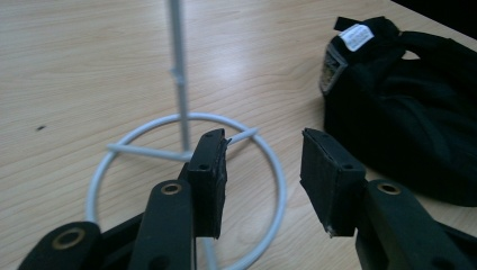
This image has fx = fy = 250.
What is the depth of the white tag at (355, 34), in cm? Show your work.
Physical size ~ 1.8 cm
Endpoints: (351, 27), (362, 44)
Size in the image = sqrt((362 - 351)**2 + (44 - 27)**2) = 20 px
Depth = focal length * physical size / size in the image = 250 * 1.8 / 20 = 22.5 cm
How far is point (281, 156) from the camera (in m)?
0.202
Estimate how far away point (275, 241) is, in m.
0.158
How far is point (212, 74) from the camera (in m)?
0.264
